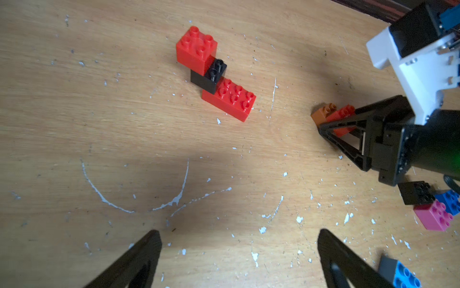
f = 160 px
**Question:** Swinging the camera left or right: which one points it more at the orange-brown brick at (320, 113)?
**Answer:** right

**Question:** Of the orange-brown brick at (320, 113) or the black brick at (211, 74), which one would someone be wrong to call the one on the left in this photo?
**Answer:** the orange-brown brick

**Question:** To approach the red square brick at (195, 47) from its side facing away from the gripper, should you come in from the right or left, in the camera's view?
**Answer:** left

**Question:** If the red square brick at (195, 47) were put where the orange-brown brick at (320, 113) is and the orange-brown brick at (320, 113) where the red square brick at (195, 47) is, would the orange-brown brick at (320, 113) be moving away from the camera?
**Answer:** no

